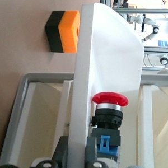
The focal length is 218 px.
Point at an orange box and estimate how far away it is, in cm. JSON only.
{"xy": [62, 31], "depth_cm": 48.5}
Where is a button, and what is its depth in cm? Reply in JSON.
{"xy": [108, 120], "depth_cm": 21.8}
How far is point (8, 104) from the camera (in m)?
0.350
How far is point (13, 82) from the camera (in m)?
0.365
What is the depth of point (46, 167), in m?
0.115
